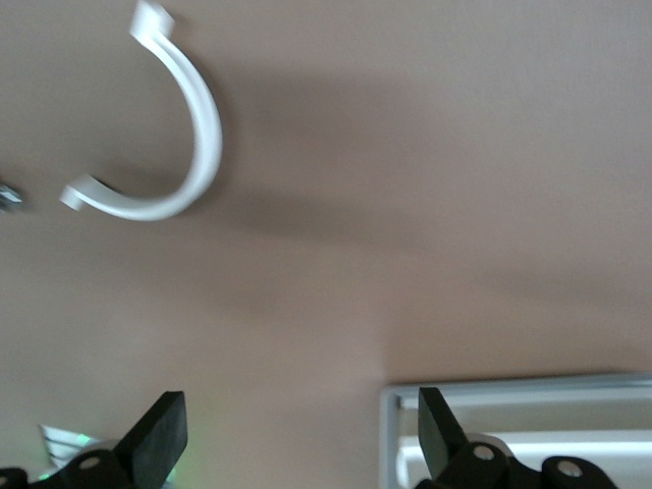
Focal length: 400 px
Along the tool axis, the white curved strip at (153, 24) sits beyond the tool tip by 0.142 meters.
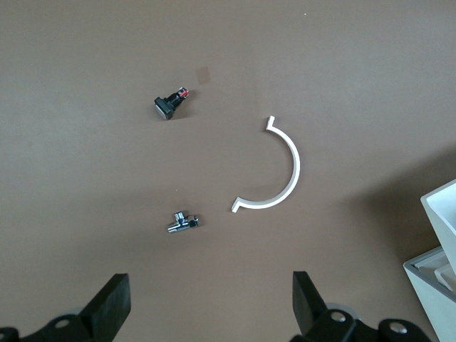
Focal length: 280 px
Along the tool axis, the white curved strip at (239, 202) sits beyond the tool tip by 0.360 meters.
